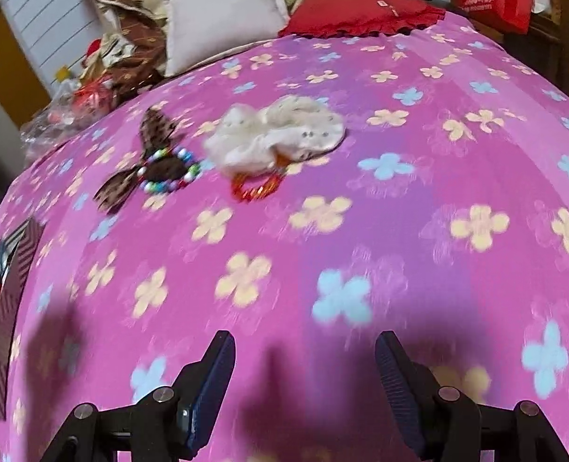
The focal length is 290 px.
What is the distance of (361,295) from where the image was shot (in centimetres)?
16.7

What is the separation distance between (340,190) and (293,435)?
0.177m

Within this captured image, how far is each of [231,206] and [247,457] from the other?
0.637 feet

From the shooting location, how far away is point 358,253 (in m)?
0.186

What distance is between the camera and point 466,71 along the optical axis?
32.0cm

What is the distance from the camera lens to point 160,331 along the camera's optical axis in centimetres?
19.0

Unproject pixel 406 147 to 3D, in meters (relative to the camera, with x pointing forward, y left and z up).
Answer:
(0.239, -0.109, 0.078)

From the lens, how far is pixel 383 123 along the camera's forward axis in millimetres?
271

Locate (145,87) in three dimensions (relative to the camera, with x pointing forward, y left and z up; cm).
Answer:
(79.7, 46.2, 48.5)

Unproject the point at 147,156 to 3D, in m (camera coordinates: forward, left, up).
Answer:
(0.326, 0.171, 0.097)

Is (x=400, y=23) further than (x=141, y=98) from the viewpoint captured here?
No

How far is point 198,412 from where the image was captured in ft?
0.220

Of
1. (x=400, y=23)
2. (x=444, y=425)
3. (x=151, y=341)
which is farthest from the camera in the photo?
(x=400, y=23)

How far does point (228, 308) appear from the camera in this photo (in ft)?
0.614

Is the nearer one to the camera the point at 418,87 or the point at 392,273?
the point at 392,273

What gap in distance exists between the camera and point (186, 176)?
0.288 m

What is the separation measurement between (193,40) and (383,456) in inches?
39.92

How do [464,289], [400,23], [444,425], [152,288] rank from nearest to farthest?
[444,425] → [464,289] → [152,288] → [400,23]

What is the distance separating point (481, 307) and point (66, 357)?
1.127 ft

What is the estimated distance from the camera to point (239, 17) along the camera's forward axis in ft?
2.301

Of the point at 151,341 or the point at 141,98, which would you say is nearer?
the point at 151,341

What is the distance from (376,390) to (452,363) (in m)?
0.045

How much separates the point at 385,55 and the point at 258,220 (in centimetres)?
38.1
